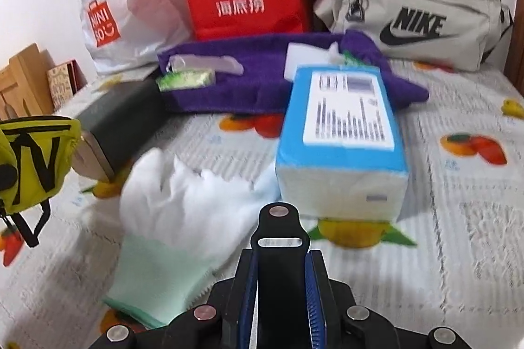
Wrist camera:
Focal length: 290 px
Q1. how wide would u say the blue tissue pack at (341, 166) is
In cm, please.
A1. about 8.7 centimetres

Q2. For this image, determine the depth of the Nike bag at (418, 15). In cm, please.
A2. about 37.3 centimetres

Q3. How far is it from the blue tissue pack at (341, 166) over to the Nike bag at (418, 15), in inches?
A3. about 15.1 inches

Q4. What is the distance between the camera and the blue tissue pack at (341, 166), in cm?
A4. about 17.8 centimetres

